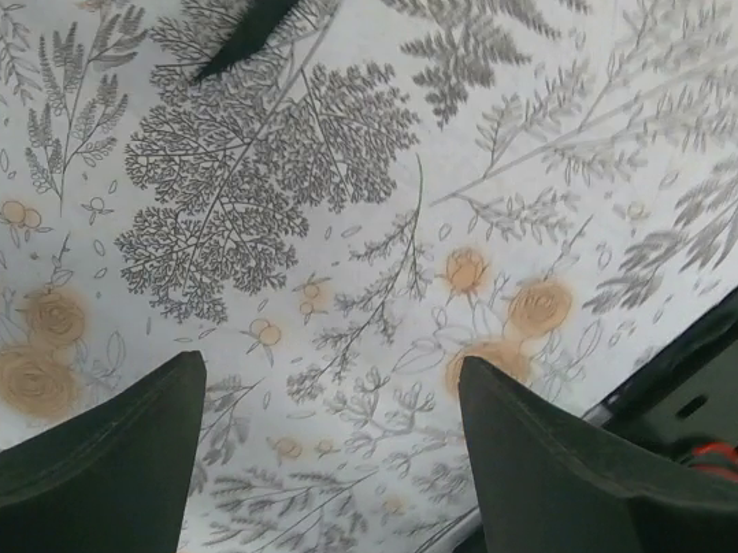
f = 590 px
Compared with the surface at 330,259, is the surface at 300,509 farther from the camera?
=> yep
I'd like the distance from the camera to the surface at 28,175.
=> 236 mm
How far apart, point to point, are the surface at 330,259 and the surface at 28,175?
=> 129 mm
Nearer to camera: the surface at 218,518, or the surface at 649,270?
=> the surface at 649,270
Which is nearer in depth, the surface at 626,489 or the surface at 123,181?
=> the surface at 626,489
